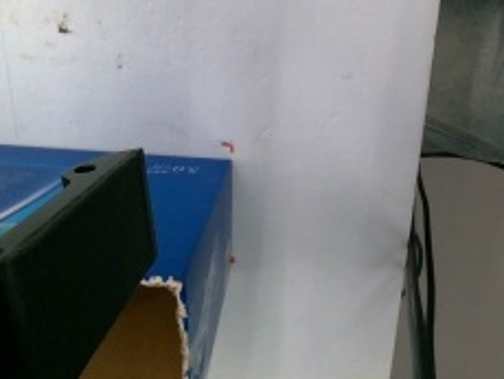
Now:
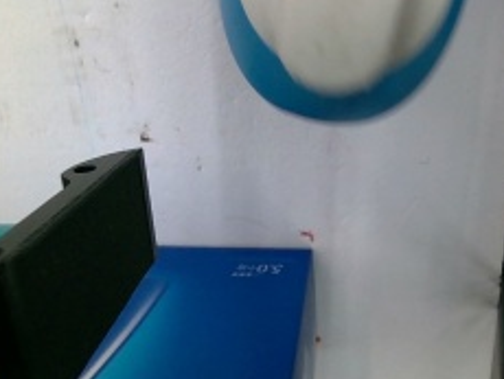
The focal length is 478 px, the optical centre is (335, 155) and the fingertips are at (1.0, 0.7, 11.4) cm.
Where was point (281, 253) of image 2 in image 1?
[199, 159]
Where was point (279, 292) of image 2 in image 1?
[194, 192]
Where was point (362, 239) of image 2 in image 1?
[282, 153]
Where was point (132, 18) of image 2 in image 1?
out of view
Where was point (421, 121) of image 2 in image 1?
[346, 36]
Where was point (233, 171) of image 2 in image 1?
[155, 73]
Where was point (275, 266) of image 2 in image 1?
[191, 167]
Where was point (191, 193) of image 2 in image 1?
[110, 94]
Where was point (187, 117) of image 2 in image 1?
[110, 10]
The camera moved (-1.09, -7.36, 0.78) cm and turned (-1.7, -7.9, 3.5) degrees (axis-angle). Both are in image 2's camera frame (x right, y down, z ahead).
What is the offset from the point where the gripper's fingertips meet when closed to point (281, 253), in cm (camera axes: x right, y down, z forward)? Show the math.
In image 1: (199, 159)
Lens distortion: small
Without the rotation = (199, 159) rotated by (1.7, 7.9, -3.5) degrees = (268, 151)
Shift in y = 151 - 253 = -102 px
Pixels from centre = 151 - 155 = -4 px
Depth = (focal length * move down - pixels from centre * move ahead) / shift = (478 * (-7.36) - (-4) * 0.78) / (-102) = (-3518.08 - (-3.12)) / (-102) = -3514.96 / (-102) = 34.5 cm
Right of the camera = (x - centre x) * depth / focal length = (281 - 335) * 34.5 / 478 = -3.9 cm
Down from the camera = (y - centre y) * depth / focal length = (253 - 155) * 34.5 / 478 = 7.1 cm
Offset = (right, down, depth) - fingertips = (-3.9, 7.1, 34.5) - (1.0, 0.7, 11.4) = (-4.9, 6.4, 23.1) cm
Would closing now pinch that exact spot? no
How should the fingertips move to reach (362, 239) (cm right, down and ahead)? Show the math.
In image 1: (282, 153)
Lens distortion: small
Without the rotation = (282, 153) rotated by (1.7, 7.9, -3.5) degrees = (348, 140)
Shift in y = 140 - 239 = -99 px
Pixels from centre = 140 - 155 = -15 px
Depth = (focal length * move down - pixels from centre * move ahead) / shift = (478 * (-7.36) - (-15) * 0.78) / (-99) = (-3518.08 - (-11.7)) / (-99) = -3506.38 / (-99) = 35.4 cm
Right of the camera = (x - centre x) * depth / focal length = (362 - 335) * 35.4 / 478 = 2.0 cm
Down from the camera = (y - centre y) * depth / focal length = (239 - 155) * 35.4 / 478 = 6.2 cm
Offset = (right, down, depth) - fingertips = (2.0, 6.2, 35.4) - (1.0, 0.7, 11.4) = (1.0, 5.5, 24.0) cm
Would closing now pinch that exact spot? no
